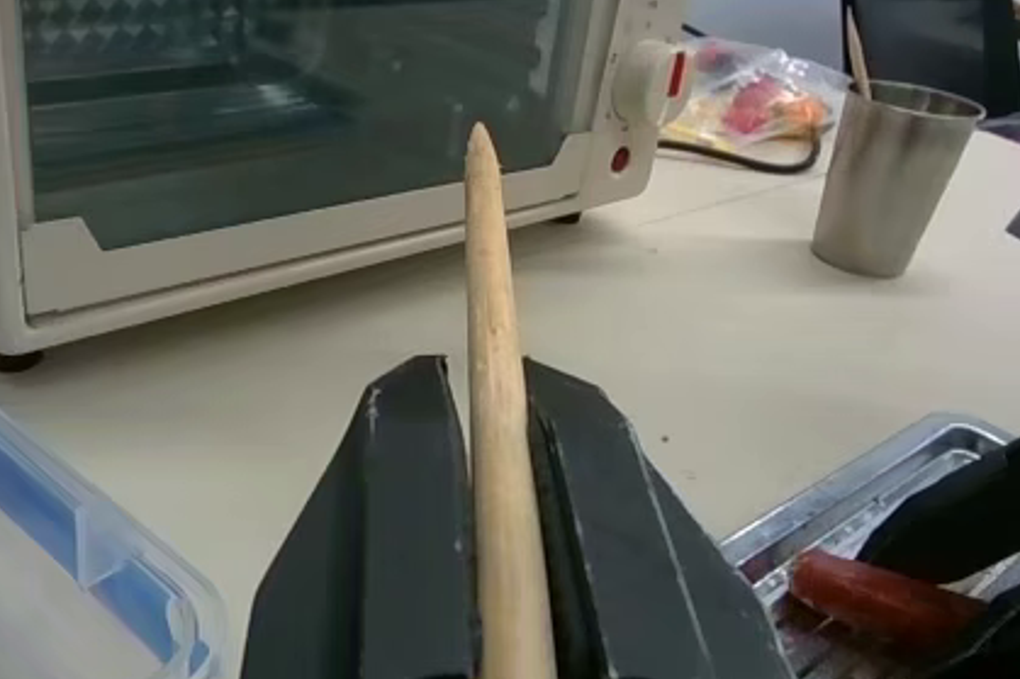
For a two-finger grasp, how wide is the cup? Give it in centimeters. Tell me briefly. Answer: Side to side, the width of the cup is about 5.4 cm.
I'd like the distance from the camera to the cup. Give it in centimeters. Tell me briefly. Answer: The distance between the lens and the cup is 45.7 cm.
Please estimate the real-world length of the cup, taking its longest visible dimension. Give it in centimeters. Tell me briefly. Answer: The longest visible dimension of the cup is 10.4 cm.
